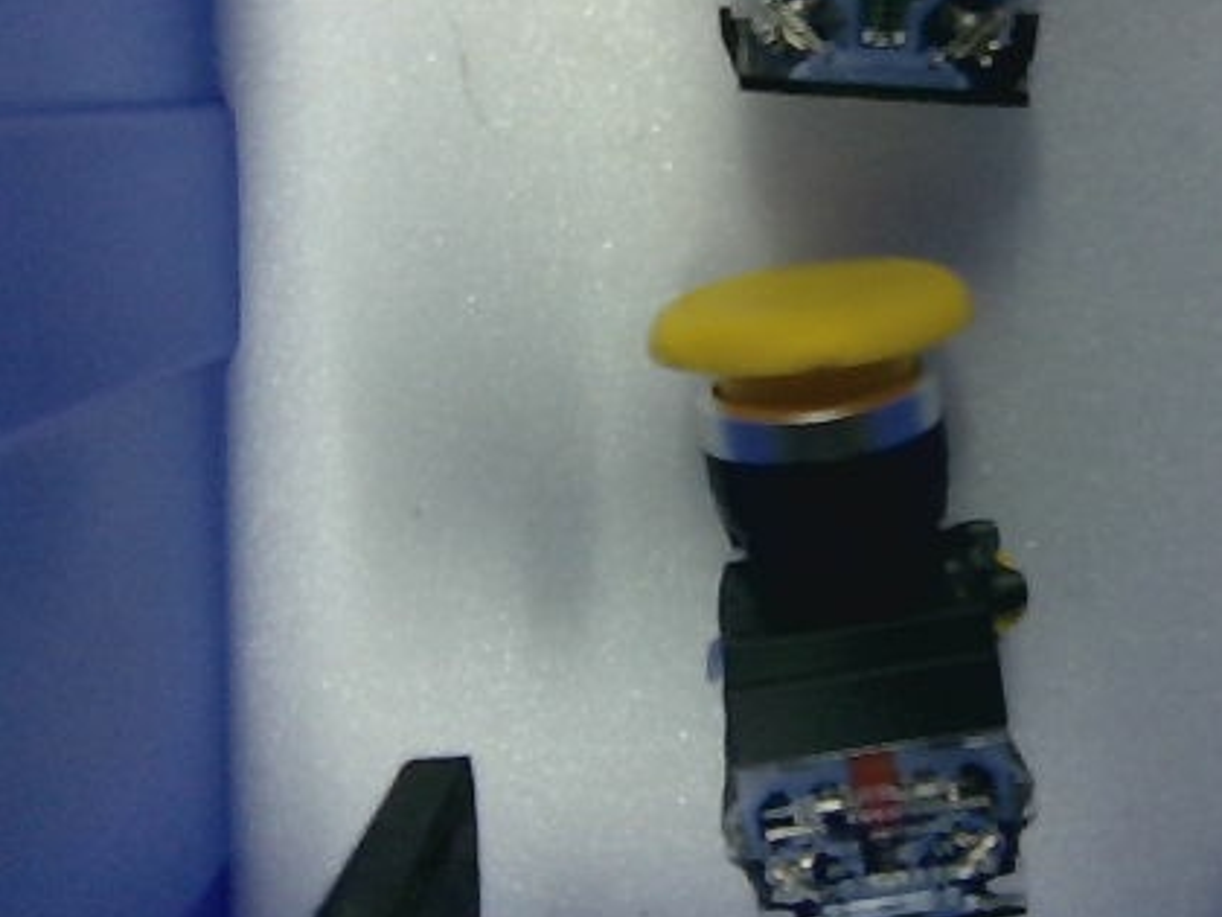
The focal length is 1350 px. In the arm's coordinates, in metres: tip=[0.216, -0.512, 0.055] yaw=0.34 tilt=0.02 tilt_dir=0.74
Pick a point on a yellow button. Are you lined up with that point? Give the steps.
Yellow button: pixel (792, 321)
Going straight down, the gripper lands at: (900, 783)
Offset right in the picture ≈ -0.011 m
Offset up in the picture ≈ 0.055 m
Picture right, in the arm's axes = (cos(yaw), sin(yaw)) = (cos(0.34), sin(0.34)) = (0.943, 0.333)
Picture up, in the arm's axes = (-sin(yaw), cos(yaw)) = (-0.333, 0.943)
Move = offset right × picture right + offset up × picture up = -0.011 × (0.943, 0.333) + 0.055 × (-0.333, 0.943) = (-0.029, 0.048) m
Target = tip + move = (0.216, -0.512) + (-0.029, 0.048) = (0.187, -0.464) m
Distance to move = √((-0.029)² + 0.048²) = 0.056 m
Lined up (within 0.02 m)? 0.056 ≥ 0.02, so no
